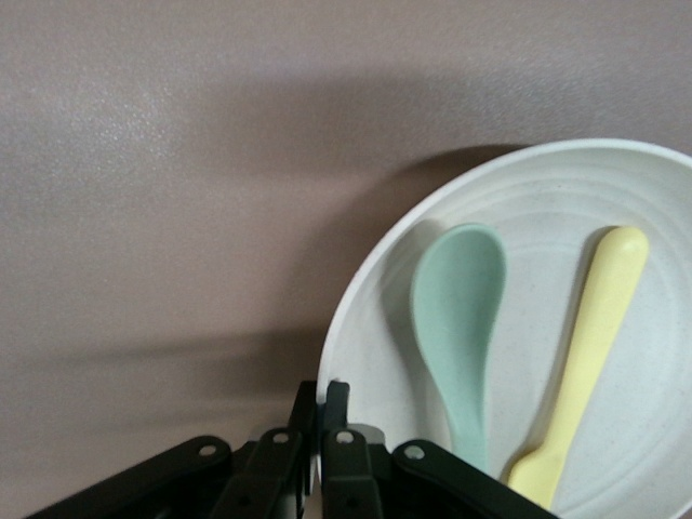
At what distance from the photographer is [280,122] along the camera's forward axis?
0.472 ft

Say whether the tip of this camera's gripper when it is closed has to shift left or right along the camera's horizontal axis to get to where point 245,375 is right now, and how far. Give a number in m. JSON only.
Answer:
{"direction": "left", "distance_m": 0.032}

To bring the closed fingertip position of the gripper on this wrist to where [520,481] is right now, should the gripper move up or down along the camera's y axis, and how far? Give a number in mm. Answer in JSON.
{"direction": "down", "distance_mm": 42}

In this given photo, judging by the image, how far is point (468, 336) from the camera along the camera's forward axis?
0.168m

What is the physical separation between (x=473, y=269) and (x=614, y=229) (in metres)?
0.066

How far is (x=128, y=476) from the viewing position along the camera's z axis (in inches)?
3.90

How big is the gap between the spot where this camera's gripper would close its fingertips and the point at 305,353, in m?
0.028

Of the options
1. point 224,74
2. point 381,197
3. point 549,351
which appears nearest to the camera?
point 224,74

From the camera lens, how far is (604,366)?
197 mm

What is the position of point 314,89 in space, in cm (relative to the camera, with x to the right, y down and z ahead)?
(-1.2, -6.0, 14.2)

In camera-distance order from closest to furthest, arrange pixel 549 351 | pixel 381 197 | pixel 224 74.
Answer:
pixel 224 74
pixel 381 197
pixel 549 351

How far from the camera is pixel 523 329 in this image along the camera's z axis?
0.183 meters

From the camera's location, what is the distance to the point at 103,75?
13.2cm

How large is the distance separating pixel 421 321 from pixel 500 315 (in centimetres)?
4.0

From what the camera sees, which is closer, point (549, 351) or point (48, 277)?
point (48, 277)

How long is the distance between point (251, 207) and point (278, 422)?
0.306 feet

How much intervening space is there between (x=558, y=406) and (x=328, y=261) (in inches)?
5.08

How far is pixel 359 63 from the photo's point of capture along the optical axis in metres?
0.142

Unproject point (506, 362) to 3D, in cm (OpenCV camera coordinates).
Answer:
(7.0, 4.4, 18.7)

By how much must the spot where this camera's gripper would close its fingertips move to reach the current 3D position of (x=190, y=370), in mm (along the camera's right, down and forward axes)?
(-53, -20, 2)

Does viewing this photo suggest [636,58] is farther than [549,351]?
No

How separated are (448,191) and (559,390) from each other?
0.113m

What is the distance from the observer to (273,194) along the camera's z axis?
5.94 inches

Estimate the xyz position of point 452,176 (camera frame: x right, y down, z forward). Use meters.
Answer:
(0.039, -0.033, 0.159)

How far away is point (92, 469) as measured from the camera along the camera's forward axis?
17.3 cm

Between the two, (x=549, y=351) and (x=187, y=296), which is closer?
(x=187, y=296)

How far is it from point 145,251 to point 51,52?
67 mm
